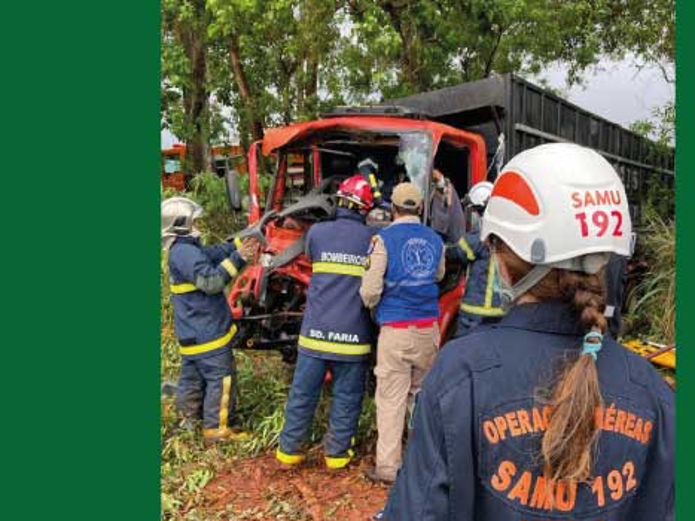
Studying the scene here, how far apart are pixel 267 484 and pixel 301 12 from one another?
4.21 metres

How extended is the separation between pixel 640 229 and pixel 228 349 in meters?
3.73

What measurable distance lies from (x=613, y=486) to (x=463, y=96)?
4.35m

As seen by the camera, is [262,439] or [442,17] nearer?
[262,439]

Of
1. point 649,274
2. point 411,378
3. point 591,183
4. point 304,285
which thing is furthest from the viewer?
point 649,274

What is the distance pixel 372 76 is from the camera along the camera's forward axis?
691 centimetres

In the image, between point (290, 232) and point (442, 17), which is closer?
point (290, 232)

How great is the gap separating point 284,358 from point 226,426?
2.74 feet

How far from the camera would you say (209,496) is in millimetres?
3691

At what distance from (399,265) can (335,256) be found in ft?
1.23

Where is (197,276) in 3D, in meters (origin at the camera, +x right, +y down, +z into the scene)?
(-0.84, 0.09, 3.90)

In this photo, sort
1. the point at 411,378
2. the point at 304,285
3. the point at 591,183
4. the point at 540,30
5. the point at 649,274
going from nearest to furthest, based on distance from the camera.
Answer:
the point at 591,183
the point at 411,378
the point at 304,285
the point at 649,274
the point at 540,30

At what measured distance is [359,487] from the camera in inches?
145

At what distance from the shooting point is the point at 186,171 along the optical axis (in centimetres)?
499

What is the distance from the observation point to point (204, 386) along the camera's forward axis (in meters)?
4.39

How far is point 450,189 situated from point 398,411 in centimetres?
153

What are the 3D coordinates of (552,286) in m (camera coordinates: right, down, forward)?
(0.40, 0.05, 1.27)

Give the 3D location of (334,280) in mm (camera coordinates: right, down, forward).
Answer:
(-71, 107, 3631)

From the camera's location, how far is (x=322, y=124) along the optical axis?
452 cm

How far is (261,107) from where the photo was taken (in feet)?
18.2

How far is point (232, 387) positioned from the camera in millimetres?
4249

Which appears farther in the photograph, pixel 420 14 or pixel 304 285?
pixel 420 14

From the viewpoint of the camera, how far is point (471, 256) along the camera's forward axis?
3.72 metres
